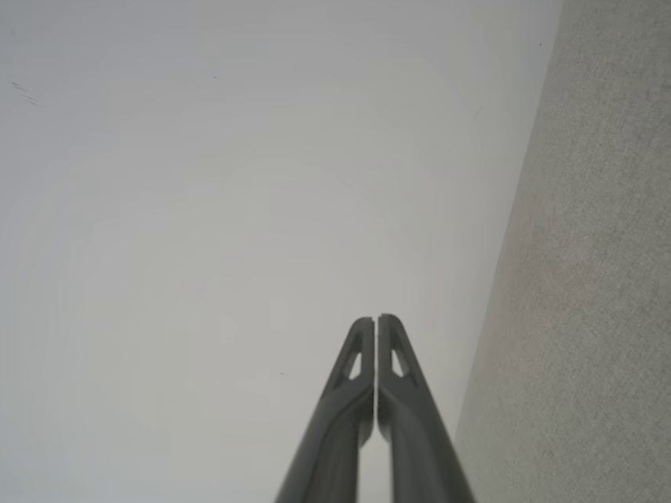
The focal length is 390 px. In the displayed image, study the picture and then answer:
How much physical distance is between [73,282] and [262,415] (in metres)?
0.405

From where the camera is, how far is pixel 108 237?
60.5 centimetres

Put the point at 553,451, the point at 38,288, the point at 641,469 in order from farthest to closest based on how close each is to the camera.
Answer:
the point at 38,288 > the point at 553,451 > the point at 641,469

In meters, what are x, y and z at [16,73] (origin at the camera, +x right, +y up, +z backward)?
(-0.399, 0.224, -0.504)

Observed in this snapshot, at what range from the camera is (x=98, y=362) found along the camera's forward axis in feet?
2.345

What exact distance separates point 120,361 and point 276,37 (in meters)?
0.602

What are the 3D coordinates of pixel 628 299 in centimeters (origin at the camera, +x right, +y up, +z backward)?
(15.7, -2.6, -19.2)

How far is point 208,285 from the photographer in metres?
0.644

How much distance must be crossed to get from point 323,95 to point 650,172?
41.8cm

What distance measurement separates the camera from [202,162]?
55.7cm

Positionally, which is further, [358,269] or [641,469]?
[358,269]

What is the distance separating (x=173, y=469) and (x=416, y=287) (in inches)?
26.33

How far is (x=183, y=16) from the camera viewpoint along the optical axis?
477 mm

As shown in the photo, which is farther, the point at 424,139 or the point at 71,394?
the point at 71,394

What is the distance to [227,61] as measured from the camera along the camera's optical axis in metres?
0.503

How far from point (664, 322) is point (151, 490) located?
1.022 meters

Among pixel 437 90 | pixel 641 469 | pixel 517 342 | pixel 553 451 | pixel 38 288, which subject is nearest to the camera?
pixel 641 469

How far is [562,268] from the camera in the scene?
262 millimetres

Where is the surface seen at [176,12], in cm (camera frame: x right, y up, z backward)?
(-18.9, 28.6, -47.5)

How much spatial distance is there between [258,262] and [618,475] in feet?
1.723

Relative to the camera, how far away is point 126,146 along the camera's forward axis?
1.786 feet

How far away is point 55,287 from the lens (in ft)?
2.115

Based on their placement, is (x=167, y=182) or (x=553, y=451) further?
(x=167, y=182)
